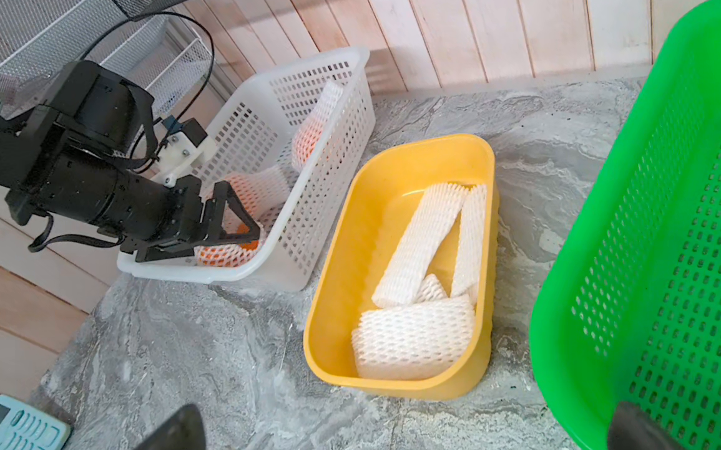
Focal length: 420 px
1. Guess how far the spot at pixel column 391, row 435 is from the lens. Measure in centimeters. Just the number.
36.6
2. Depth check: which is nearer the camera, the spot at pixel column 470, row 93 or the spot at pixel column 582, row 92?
spot at pixel column 582, row 92
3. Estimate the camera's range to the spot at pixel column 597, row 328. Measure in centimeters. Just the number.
27.9
